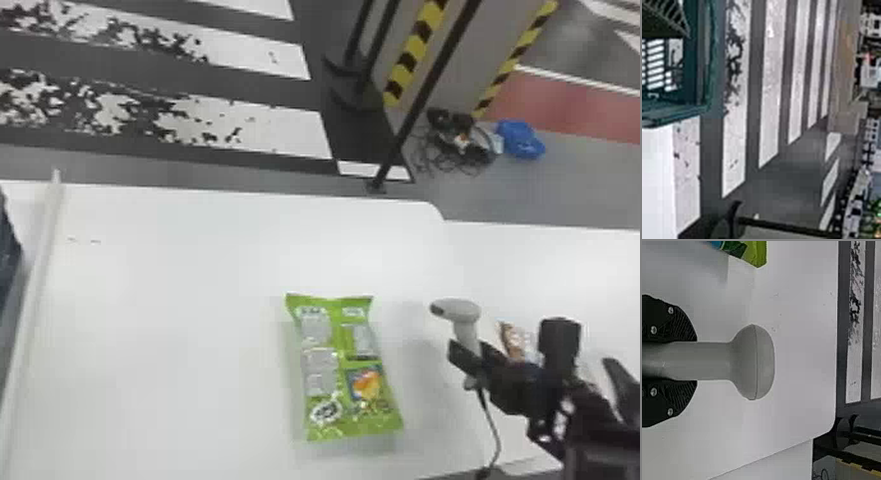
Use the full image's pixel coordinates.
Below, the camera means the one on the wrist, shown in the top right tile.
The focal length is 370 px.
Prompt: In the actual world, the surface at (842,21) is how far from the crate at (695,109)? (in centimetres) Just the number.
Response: 659.6

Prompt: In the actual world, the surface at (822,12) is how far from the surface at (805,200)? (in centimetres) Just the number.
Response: 275.6

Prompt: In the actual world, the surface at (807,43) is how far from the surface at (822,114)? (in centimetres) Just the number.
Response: 176.4

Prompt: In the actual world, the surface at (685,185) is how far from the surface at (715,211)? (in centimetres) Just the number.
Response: 52.3

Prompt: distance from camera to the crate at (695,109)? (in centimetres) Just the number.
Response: 47.7

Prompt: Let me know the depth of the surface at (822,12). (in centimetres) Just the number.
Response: 509.2

